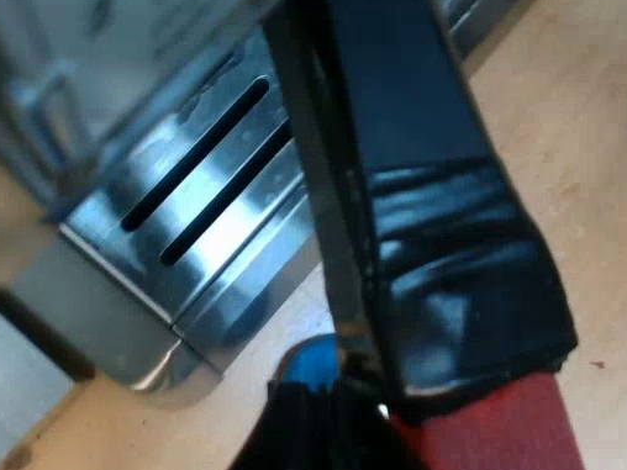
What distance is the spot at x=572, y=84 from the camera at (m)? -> about 0.315 m
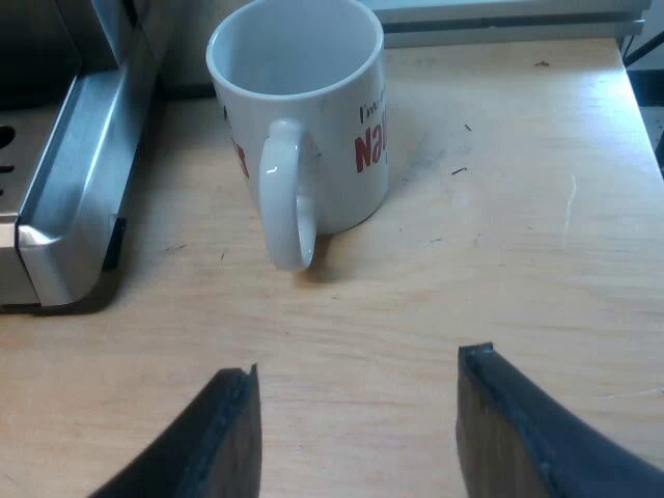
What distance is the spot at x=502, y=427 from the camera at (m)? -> about 0.097 m
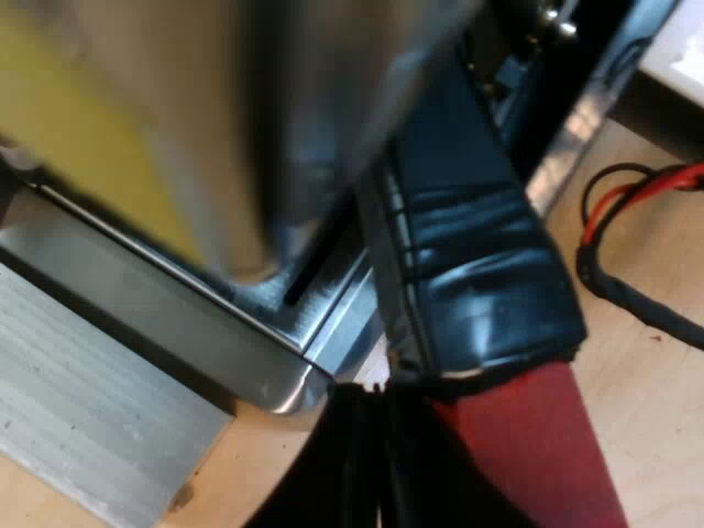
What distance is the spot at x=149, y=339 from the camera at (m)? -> about 0.226 m
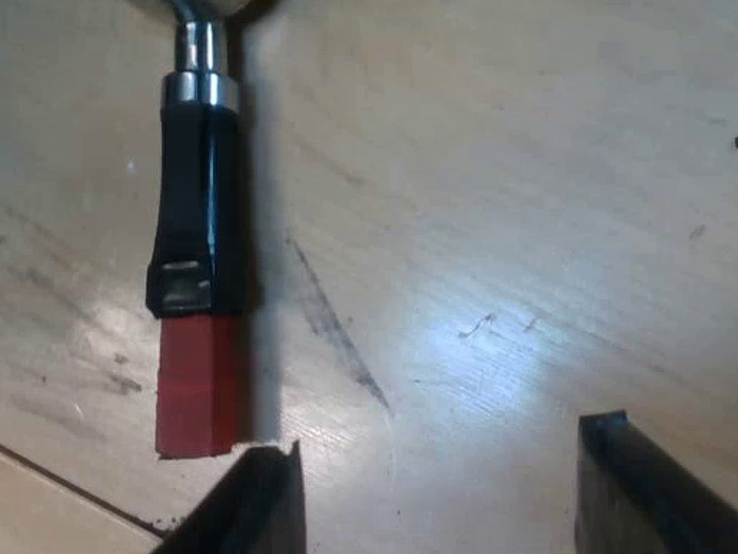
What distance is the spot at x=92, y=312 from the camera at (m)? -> about 0.326 m
